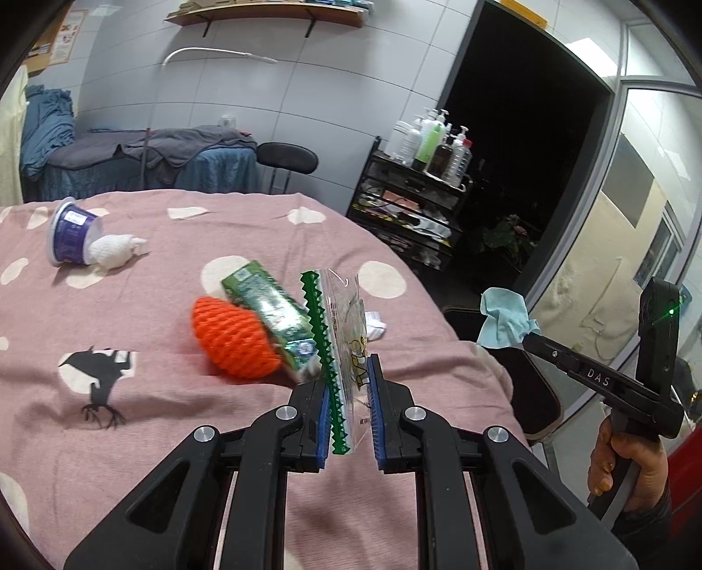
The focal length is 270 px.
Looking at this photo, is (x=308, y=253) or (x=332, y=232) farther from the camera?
(x=332, y=232)

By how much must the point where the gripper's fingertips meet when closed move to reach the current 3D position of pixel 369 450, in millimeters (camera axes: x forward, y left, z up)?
(26, -12, -69)

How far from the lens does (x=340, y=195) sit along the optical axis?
1.325 meters

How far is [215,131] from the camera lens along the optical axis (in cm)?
87.9

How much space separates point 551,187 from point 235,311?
9.895ft

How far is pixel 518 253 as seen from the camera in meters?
2.018

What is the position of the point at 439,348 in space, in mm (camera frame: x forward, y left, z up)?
(244, -83, -52)

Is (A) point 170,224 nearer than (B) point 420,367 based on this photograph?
No

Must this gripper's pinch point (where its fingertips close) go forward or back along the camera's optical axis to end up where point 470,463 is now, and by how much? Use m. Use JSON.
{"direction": "back", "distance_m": 0.070}

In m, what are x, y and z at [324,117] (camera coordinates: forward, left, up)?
(1.115, 0.138, 0.870)

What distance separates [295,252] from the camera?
34.0 centimetres

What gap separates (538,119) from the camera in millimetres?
1539

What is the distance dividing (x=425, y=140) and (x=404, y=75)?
492 millimetres

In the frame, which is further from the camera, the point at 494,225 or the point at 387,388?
the point at 494,225

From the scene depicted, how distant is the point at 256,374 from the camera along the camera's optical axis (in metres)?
0.184

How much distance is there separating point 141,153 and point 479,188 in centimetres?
272.9

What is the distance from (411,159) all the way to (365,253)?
0.603 metres

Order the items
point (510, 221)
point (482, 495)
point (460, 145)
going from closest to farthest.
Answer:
1. point (482, 495)
2. point (460, 145)
3. point (510, 221)

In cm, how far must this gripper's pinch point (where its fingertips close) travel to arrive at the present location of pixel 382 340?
15.2

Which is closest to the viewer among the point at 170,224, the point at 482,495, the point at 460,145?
the point at 482,495

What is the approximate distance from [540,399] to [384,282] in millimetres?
385

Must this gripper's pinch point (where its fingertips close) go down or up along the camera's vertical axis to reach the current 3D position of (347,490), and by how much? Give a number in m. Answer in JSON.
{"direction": "down", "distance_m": 0.079}

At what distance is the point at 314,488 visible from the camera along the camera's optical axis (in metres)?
0.124

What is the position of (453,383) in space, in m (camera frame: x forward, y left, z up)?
(0.231, -0.096, -0.084)

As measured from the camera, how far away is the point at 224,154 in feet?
2.765

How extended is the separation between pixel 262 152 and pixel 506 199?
2323mm

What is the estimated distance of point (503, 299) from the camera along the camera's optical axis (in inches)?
10.44
